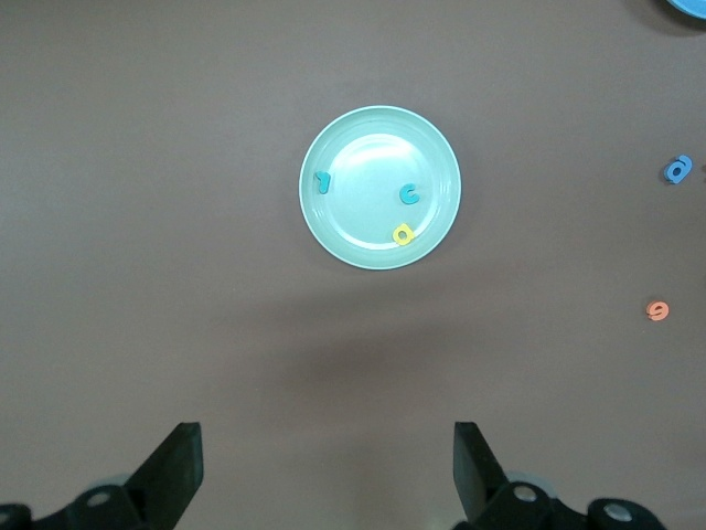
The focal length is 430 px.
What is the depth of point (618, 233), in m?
0.557
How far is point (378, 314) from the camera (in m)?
0.574
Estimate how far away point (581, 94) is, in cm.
52.8
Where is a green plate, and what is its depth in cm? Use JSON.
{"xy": [364, 226], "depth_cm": 54.8}
